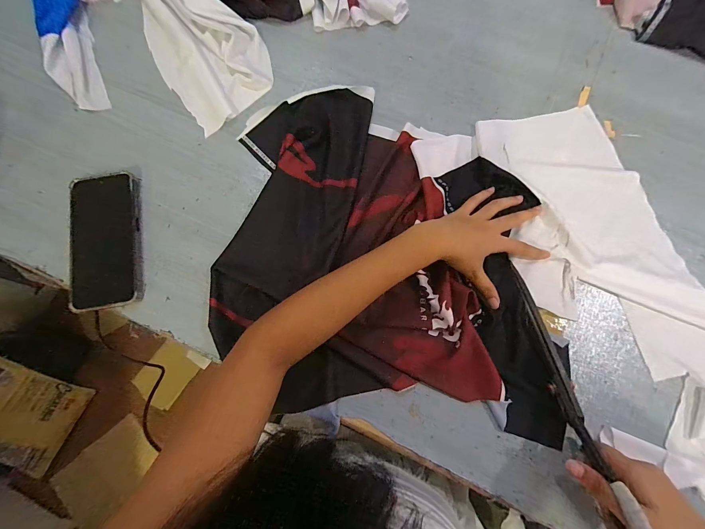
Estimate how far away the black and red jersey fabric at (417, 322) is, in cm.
38.0
